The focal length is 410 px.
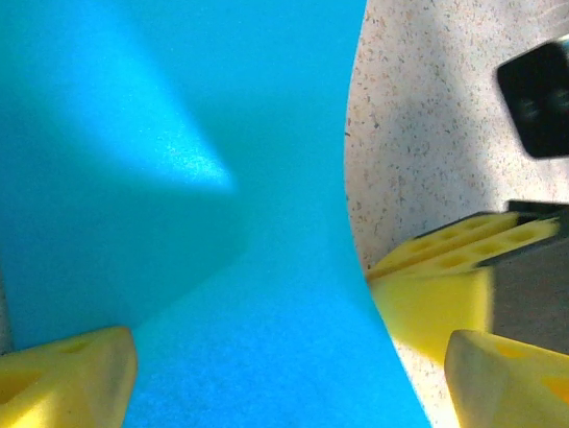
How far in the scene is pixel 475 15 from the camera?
0.794ft

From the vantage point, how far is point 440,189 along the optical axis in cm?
21.0

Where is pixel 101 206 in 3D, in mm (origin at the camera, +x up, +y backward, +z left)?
(2, -90, 41)

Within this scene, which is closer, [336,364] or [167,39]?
[167,39]

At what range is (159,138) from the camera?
0.098 m

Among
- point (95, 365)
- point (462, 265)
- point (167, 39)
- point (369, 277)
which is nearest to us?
point (95, 365)

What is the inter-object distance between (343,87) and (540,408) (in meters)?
0.119

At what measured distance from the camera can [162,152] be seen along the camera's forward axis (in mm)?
98

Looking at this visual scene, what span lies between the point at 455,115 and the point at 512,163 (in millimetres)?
89

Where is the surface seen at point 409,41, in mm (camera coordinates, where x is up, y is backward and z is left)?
(82, -190, -59)

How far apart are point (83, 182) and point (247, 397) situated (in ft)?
0.240

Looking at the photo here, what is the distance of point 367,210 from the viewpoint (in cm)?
16.7

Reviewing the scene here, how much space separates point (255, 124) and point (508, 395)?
88 mm

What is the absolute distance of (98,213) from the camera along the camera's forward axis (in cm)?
8.9

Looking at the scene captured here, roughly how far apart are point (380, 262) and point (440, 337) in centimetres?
4.3

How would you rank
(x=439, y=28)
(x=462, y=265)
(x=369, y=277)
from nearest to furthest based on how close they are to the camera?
(x=462, y=265), (x=369, y=277), (x=439, y=28)

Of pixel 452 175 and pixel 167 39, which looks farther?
pixel 452 175

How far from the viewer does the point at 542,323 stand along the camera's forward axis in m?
0.118

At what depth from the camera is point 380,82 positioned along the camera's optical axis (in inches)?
6.85

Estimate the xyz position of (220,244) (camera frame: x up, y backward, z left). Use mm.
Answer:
(-8, -111, 17)

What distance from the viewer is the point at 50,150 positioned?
0.083 metres

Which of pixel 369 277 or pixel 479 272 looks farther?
pixel 369 277

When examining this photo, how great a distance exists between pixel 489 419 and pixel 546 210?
11.0 centimetres
